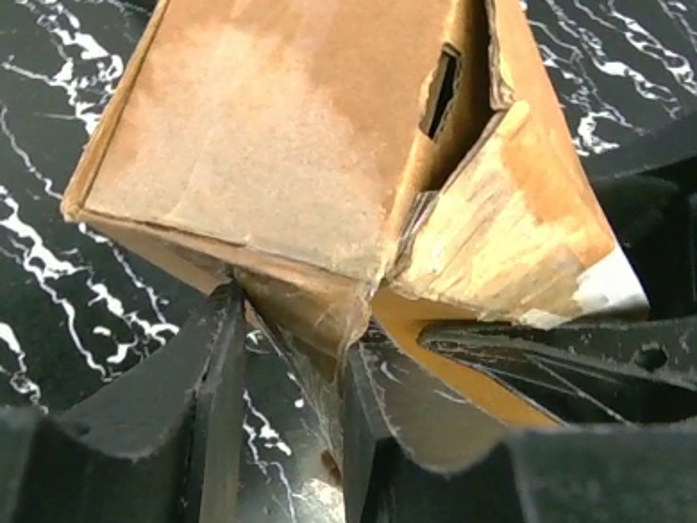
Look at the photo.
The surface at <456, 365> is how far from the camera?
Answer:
~0.266 meters.
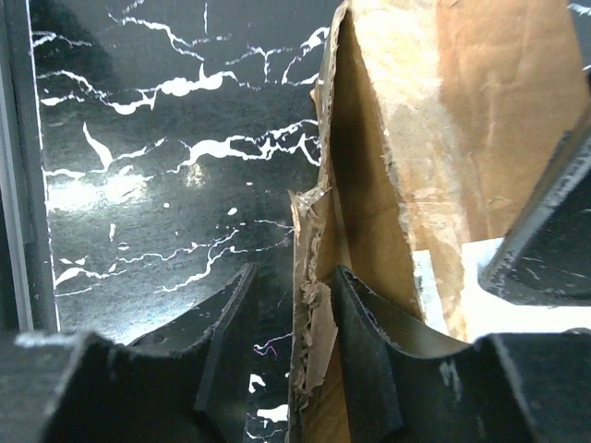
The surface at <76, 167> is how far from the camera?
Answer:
~0.163 meters.
